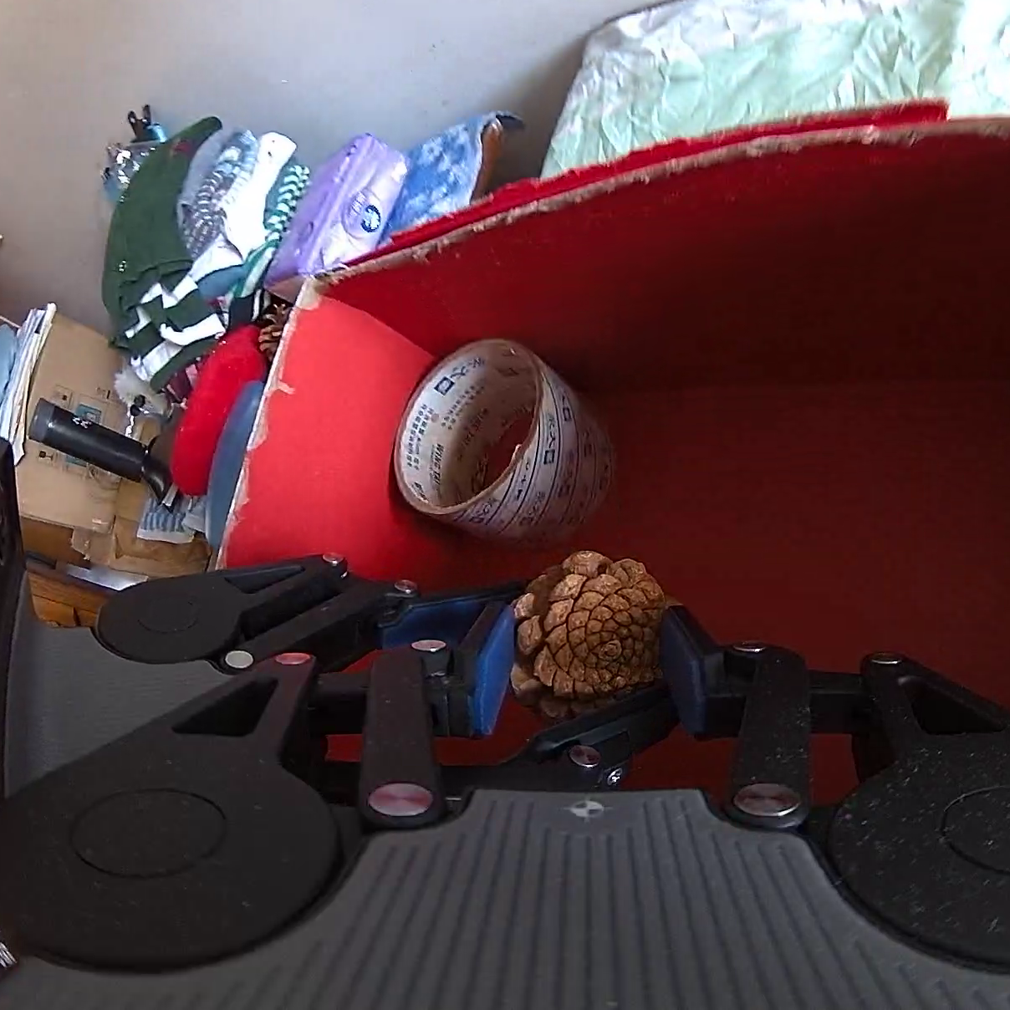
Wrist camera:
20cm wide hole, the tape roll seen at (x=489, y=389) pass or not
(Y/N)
Y
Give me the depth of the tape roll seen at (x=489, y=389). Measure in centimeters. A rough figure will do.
30cm
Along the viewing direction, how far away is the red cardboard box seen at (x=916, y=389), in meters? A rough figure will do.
0.22m
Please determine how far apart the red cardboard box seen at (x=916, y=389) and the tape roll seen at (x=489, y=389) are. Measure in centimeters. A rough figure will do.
19cm
